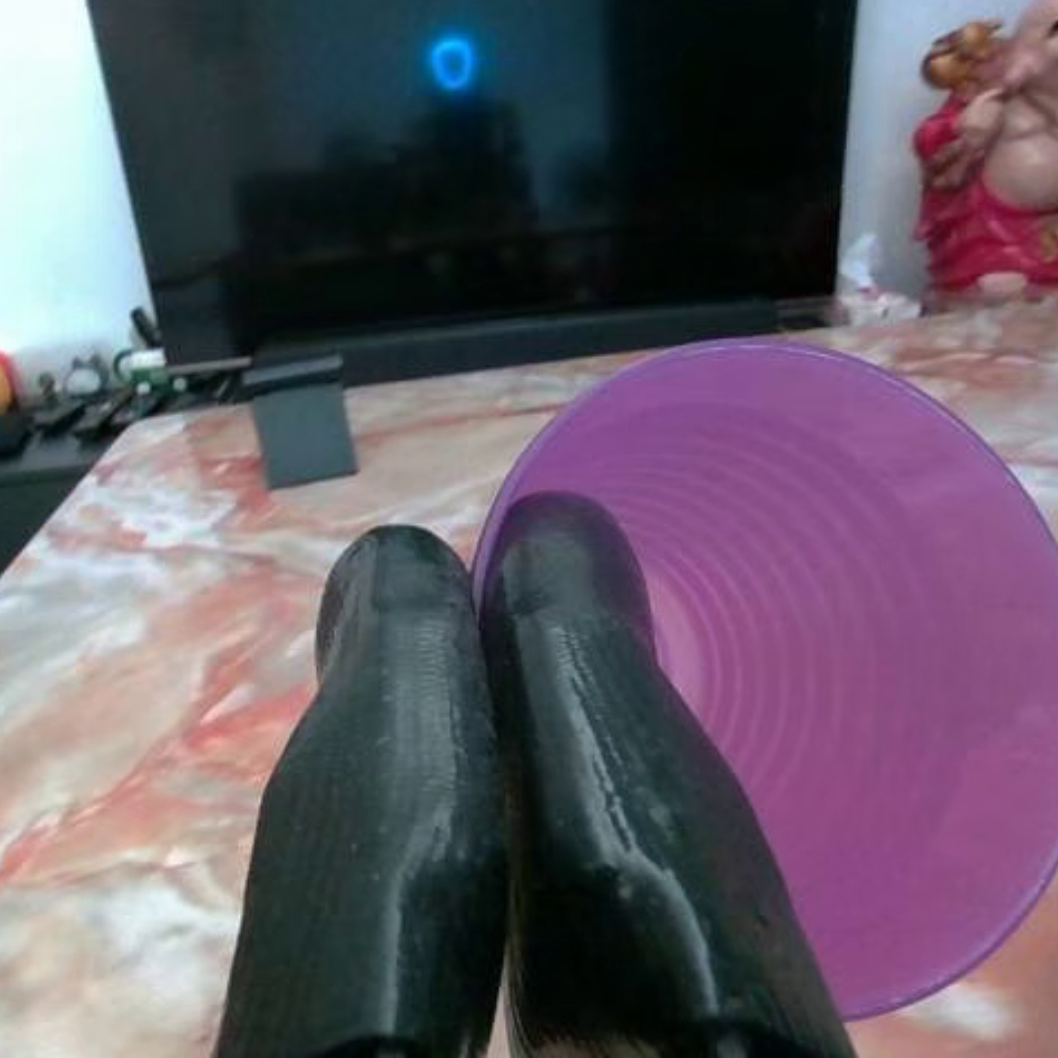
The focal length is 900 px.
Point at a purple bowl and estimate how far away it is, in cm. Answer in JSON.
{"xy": [869, 622], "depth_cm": 13.2}
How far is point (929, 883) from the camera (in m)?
0.107
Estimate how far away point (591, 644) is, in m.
0.075
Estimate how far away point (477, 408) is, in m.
0.748
